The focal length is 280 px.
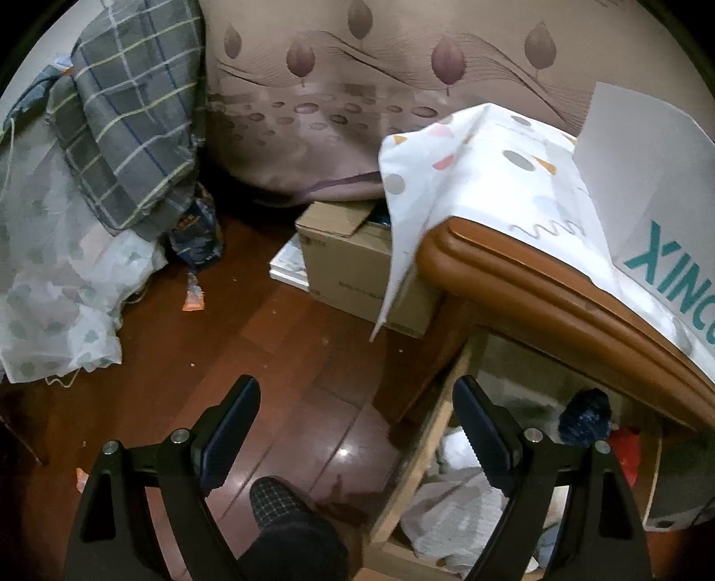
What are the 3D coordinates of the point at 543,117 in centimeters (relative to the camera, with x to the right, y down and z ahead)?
(31.1, -30.9, 29.9)

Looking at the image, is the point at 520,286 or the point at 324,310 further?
the point at 324,310

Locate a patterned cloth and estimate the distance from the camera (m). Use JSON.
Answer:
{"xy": [492, 174], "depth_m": 0.156}

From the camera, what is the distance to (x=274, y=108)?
0.461 m

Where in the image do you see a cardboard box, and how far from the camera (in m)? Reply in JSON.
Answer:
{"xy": [358, 264], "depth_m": 0.513}

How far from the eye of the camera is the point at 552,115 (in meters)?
0.286

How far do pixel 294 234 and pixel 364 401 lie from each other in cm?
54.9

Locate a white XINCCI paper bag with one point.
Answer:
(653, 188)

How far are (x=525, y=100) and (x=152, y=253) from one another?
0.959 m

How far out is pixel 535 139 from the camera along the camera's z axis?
8.92 inches

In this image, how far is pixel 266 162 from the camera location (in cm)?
59.0

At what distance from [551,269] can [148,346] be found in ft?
2.777

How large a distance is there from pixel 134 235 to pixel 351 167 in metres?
0.637

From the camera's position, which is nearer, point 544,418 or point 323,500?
point 544,418

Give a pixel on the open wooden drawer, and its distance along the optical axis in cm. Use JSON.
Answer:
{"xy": [420, 452], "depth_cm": 20.4}

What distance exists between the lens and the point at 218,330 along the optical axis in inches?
25.12

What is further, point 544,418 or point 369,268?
point 369,268

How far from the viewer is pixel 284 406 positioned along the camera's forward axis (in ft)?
1.752

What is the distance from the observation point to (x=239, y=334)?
0.631 m

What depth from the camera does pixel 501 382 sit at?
0.298m

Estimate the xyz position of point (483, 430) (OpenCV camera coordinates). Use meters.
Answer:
(0.042, 0.042, 0.078)
